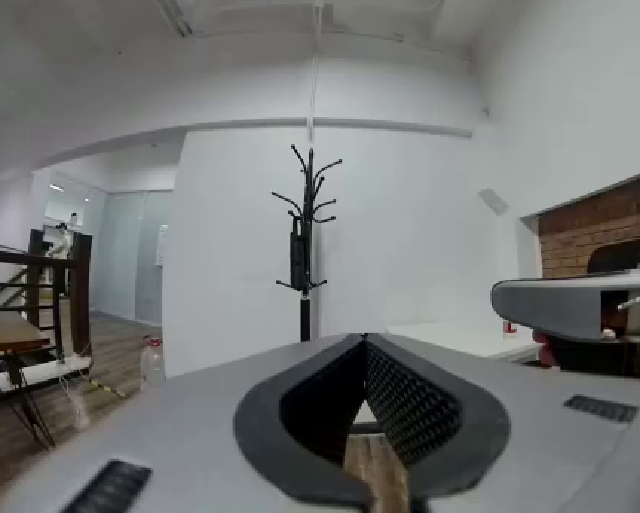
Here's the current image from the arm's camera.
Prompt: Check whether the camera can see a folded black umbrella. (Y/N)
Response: Y

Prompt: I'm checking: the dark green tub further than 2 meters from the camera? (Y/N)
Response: I can't tell, because I don't see any dark green tub.

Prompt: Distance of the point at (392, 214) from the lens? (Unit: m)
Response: ~1.47 meters

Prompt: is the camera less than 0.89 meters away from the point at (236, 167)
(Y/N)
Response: N

